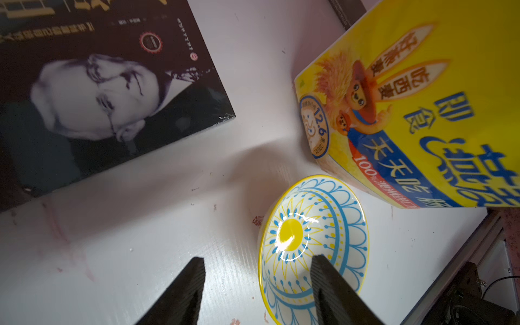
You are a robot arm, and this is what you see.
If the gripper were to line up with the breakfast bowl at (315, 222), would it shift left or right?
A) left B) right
B) right
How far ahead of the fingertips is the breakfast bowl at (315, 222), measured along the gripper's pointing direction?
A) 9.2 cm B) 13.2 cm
A) 9.2 cm
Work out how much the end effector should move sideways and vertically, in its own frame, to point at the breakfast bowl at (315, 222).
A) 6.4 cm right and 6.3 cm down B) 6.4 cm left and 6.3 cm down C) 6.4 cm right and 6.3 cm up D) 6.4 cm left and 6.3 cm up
A) 6.4 cm right and 6.3 cm down
